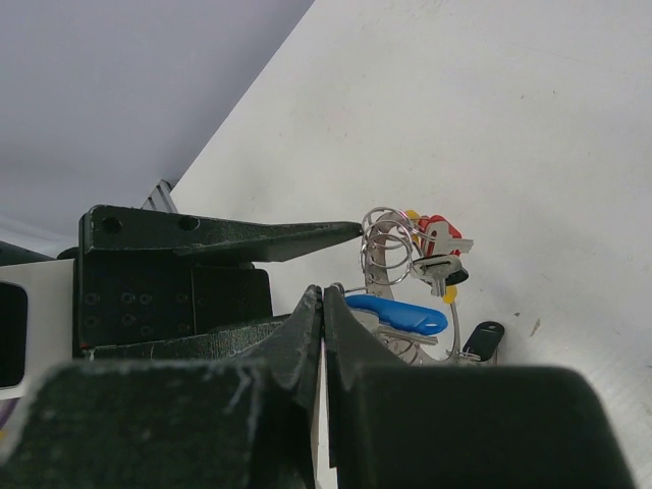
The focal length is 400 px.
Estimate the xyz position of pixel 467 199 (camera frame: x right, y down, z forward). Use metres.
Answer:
(0.132, -0.046, 0.375)

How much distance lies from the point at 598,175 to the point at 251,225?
28.7 cm

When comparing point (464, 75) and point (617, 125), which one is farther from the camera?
point (464, 75)

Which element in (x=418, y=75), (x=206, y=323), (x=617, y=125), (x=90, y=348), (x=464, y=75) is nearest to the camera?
(x=90, y=348)

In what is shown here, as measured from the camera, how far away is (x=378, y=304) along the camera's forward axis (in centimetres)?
17.1

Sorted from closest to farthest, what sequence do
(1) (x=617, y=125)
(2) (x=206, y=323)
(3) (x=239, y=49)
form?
1. (2) (x=206, y=323)
2. (1) (x=617, y=125)
3. (3) (x=239, y=49)

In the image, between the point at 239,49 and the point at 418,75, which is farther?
the point at 239,49

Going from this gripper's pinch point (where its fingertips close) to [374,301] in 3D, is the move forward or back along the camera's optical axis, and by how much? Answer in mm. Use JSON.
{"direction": "forward", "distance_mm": 23}

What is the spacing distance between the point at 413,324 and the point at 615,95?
30.9 centimetres

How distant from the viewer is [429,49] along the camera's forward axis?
477 mm

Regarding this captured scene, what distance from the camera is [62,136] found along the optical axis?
2.155ft

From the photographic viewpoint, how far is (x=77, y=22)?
0.59 m

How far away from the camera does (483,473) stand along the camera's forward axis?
0.03m

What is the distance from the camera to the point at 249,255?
20.2 cm

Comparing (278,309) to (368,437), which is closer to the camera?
(368,437)

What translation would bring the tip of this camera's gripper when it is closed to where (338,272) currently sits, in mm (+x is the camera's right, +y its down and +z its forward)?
(14, 10, 287)

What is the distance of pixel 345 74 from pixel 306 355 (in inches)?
21.39

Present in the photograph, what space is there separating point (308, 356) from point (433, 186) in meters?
0.35

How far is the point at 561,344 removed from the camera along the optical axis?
11.32 inches

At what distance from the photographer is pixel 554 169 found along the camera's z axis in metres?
0.34

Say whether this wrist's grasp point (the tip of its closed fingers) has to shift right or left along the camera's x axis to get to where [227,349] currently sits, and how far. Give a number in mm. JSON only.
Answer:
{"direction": "left", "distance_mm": 41}

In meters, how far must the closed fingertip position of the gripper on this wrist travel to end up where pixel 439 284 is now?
0.08

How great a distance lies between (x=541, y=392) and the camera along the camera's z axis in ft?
0.11

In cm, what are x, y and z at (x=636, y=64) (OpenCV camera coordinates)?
(25.8, -15.2, 32.8)

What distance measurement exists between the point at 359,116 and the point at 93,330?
42.2cm

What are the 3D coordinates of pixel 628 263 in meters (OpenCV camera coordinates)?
(0.216, 0.011, 0.281)

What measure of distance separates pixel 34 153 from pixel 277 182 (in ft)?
1.41
